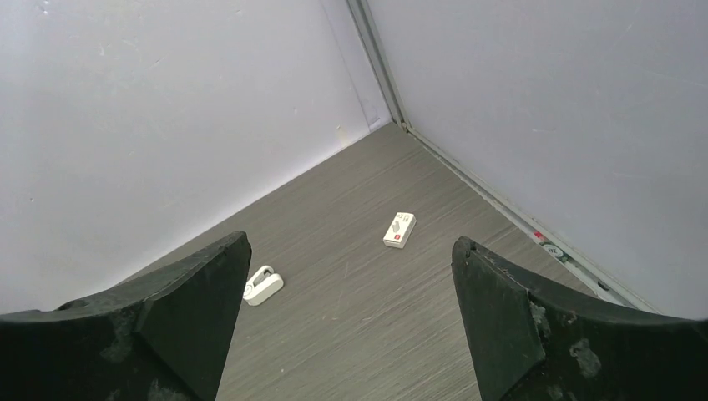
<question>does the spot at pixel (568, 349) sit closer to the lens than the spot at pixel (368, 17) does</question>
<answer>yes</answer>
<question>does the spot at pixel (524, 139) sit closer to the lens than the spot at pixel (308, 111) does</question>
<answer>yes</answer>
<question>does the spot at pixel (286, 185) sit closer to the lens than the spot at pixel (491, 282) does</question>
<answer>no</answer>
